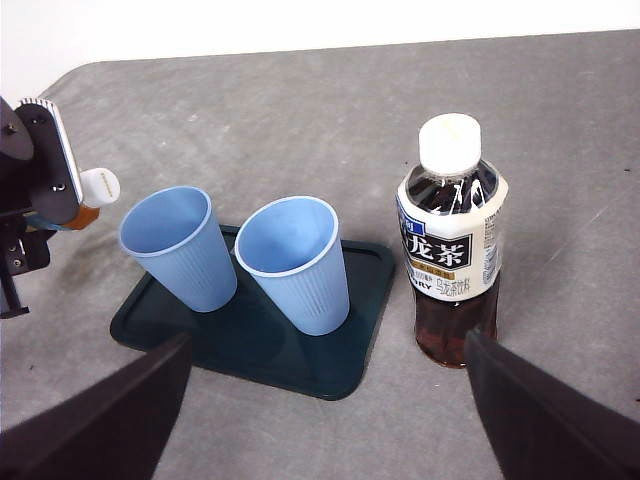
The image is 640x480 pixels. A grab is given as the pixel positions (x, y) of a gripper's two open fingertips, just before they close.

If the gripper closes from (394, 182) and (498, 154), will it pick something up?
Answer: Yes

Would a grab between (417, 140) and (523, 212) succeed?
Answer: Yes

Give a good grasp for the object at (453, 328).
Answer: [[378, 192], [526, 162]]

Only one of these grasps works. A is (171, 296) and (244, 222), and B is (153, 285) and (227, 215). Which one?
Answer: B

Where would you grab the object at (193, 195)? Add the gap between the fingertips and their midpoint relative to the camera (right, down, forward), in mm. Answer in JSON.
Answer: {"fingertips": [[134, 268], [222, 212]], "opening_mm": 90, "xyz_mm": [-133, 1, 406]}

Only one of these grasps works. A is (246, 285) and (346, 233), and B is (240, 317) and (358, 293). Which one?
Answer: A

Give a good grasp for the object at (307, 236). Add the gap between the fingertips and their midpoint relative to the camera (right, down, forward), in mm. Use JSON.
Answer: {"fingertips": [[244, 279], [347, 235]], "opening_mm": 90, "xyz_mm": [-25, 15, 362]}

